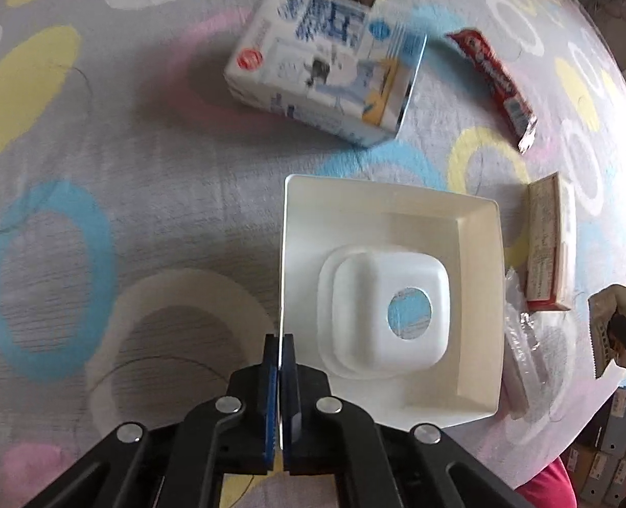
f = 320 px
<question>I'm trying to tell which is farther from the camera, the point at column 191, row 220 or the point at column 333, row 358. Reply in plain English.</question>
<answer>Farther: the point at column 191, row 220</answer>
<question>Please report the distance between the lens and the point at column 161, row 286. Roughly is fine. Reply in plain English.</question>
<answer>Maybe 5 in.</answer>
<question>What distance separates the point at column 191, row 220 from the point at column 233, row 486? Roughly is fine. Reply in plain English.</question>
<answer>Estimated: 6 in.</answer>
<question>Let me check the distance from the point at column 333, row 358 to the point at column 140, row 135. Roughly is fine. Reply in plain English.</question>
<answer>Close to 6 in.</answer>
